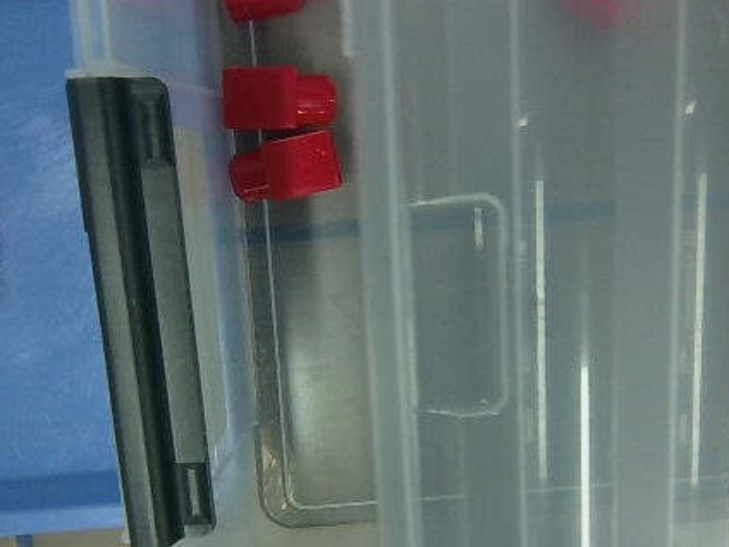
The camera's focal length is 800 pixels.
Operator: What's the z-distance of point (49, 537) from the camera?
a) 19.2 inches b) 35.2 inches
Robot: a
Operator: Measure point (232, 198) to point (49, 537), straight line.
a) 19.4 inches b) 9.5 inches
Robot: b
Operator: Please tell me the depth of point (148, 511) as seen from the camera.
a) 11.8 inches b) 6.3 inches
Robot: a
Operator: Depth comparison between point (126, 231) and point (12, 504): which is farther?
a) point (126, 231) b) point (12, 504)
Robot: b
